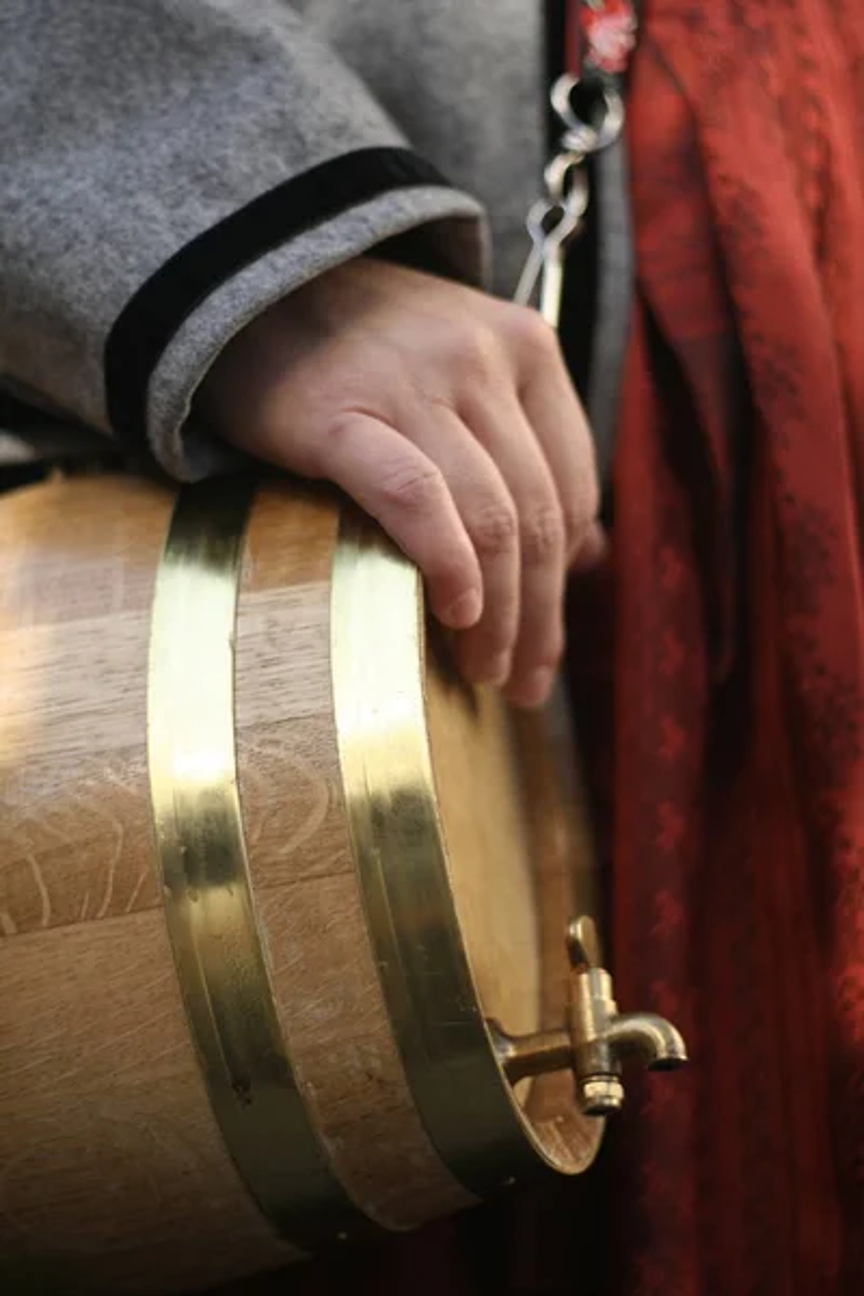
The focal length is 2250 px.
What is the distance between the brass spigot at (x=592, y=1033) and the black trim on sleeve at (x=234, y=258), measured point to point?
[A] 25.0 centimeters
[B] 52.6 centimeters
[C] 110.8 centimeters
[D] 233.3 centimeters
A

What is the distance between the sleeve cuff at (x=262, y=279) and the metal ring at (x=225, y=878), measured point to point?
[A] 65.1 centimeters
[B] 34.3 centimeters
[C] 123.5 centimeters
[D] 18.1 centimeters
D

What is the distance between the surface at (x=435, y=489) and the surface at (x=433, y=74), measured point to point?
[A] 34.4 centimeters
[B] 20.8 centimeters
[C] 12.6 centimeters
B

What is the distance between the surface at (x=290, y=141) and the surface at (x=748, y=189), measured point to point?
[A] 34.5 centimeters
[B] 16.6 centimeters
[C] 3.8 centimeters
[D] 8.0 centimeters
B

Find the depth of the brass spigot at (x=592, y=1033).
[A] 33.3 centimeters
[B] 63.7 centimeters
B

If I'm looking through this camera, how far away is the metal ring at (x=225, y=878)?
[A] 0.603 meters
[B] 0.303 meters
A

